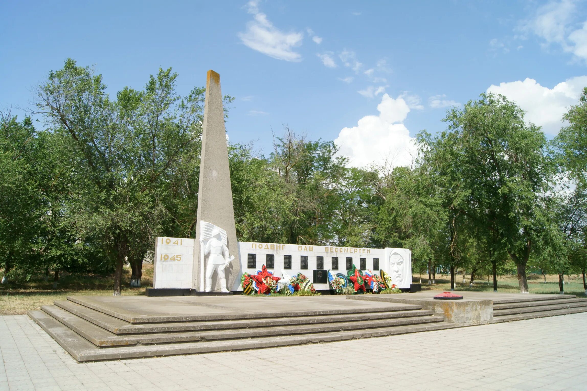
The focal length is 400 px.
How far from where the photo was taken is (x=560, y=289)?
29.6 meters

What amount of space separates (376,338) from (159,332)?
482 cm

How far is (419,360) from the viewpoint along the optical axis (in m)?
6.98

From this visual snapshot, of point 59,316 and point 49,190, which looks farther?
point 49,190

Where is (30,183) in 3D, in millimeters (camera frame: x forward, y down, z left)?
(22250, -676, 14658)

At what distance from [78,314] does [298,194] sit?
2324cm

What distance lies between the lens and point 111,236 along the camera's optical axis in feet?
66.2

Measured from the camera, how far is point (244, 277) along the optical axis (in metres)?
17.4

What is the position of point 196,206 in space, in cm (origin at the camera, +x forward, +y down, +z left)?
(2639, 73, 639)

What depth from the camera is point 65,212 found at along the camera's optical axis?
21688mm

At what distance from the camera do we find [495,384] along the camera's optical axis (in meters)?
5.51

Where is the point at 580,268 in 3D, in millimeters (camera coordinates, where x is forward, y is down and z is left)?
(30047, 5470, -21622)

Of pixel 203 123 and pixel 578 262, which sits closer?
pixel 203 123

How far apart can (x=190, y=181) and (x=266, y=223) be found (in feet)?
18.3

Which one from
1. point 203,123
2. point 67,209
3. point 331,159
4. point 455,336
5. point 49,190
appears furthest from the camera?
point 331,159

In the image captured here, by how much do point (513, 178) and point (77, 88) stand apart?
24.3 meters

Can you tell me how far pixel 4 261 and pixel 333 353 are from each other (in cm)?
2591

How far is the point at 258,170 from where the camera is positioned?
1167 inches

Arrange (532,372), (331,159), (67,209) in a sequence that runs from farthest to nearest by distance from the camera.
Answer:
(331,159), (67,209), (532,372)

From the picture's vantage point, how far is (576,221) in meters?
28.2

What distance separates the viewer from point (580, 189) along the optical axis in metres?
27.5

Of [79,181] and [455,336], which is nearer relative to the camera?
[455,336]

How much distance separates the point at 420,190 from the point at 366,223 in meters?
12.0
